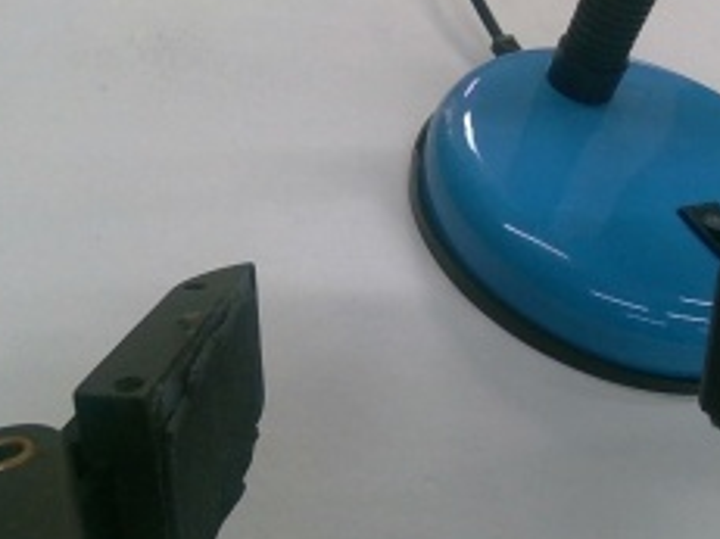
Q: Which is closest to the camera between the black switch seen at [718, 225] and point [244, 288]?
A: Point [244, 288]
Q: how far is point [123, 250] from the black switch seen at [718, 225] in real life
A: ~16.3 cm
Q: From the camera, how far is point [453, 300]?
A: ~18.7 cm
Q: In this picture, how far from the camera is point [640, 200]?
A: ~19.0 cm
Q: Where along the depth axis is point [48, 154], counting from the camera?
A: ~20.6 cm
